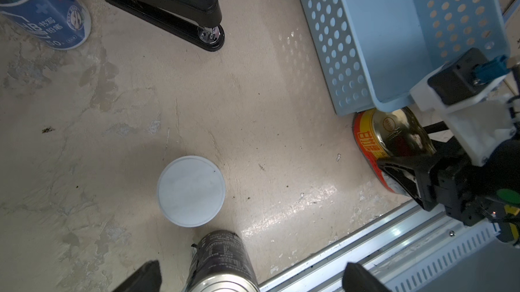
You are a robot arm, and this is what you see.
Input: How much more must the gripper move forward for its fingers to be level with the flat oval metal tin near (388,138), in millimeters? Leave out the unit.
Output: 187
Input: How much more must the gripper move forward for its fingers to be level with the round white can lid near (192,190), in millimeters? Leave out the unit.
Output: 94
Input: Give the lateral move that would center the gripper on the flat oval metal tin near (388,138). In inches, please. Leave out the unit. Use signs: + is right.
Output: 7.2
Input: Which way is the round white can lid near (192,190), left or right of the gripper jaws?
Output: left
